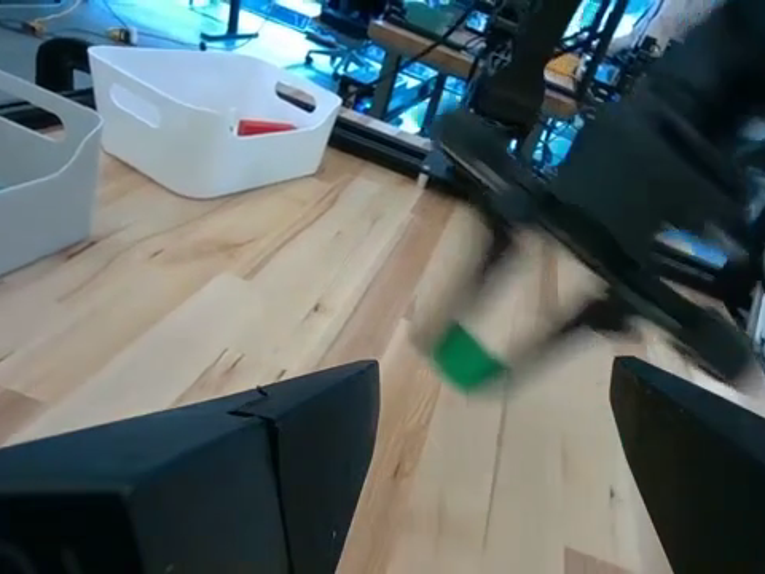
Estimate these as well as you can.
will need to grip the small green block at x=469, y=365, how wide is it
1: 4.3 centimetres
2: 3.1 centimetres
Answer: 2
